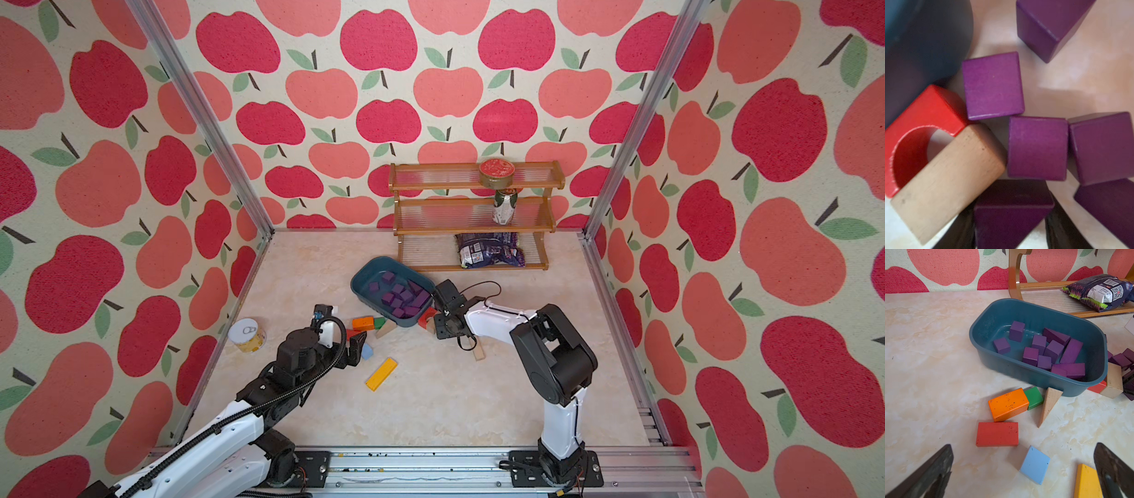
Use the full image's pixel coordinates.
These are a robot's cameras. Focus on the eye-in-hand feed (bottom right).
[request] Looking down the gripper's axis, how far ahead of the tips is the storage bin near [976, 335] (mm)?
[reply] That'd be 195 mm.
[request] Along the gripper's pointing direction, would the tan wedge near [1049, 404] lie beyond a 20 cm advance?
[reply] No.
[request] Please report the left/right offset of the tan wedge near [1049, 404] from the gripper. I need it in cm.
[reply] Probably 4 cm to the right.
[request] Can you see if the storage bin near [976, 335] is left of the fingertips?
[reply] Yes.
